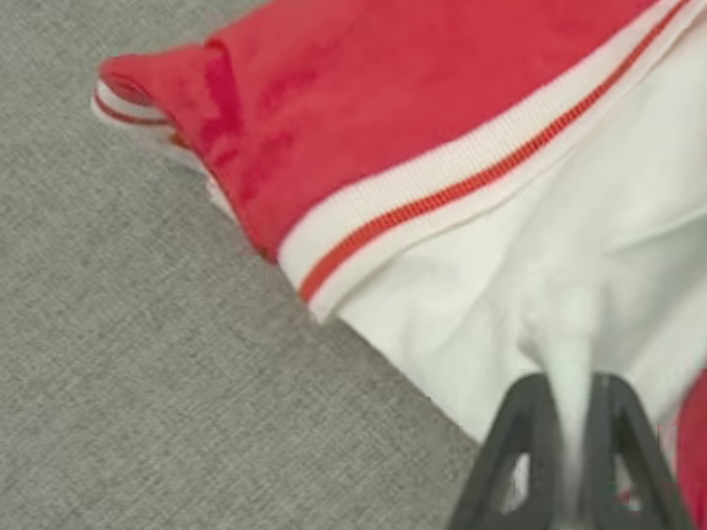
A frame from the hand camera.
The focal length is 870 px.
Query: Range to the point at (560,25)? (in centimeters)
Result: About 19.4 cm
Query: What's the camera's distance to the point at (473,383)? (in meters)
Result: About 0.153 m
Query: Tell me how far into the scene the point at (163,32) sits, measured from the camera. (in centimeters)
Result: About 24.5 cm
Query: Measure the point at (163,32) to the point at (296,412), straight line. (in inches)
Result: About 4.4 in
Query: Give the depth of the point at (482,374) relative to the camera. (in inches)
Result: About 6.0 in
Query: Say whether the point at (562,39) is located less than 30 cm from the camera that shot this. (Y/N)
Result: Y
